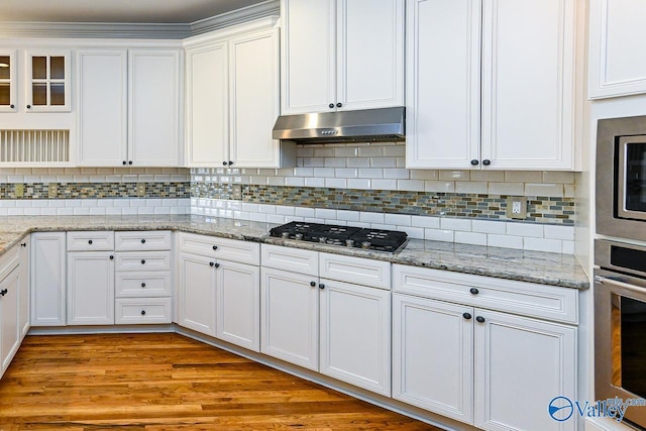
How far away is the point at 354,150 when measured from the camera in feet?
10.9

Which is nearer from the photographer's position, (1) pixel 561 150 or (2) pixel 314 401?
(1) pixel 561 150

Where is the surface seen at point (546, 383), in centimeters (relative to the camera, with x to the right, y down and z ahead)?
(93, 70, 205)

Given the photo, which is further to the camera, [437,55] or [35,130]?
[35,130]

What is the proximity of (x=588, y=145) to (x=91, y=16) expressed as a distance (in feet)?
12.6

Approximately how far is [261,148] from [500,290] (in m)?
1.95

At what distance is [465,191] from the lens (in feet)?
9.36

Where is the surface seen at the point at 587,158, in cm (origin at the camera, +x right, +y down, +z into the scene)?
(114, -24, 211)

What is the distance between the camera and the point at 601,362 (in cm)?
189

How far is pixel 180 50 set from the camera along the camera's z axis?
3918 mm

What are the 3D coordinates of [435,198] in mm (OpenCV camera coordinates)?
(681, -104, 2967)

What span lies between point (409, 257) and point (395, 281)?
5.6 inches

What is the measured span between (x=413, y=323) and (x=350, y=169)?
128cm

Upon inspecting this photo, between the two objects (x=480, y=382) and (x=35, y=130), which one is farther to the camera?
(x=35, y=130)

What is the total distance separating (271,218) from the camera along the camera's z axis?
150 inches

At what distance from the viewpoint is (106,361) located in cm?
325

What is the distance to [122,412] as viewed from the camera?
259cm

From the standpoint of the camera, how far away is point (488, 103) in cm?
242

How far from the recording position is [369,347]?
8.54ft

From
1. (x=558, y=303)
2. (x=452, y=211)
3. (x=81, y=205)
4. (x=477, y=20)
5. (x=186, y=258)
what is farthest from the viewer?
(x=81, y=205)

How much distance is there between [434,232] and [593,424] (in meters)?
1.32

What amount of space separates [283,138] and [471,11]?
1338 millimetres

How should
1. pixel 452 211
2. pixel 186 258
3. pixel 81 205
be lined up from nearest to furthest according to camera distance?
1. pixel 452 211
2. pixel 186 258
3. pixel 81 205
